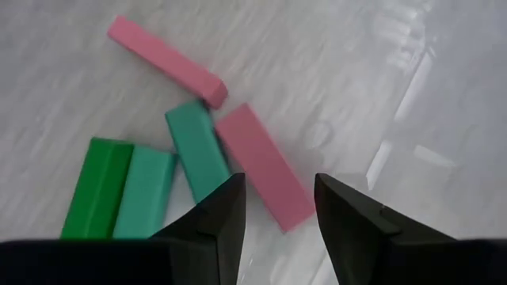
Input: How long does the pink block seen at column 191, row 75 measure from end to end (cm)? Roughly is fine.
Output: 8 cm
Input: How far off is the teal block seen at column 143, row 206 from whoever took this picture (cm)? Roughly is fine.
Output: 15 cm
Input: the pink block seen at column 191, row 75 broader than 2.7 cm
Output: no
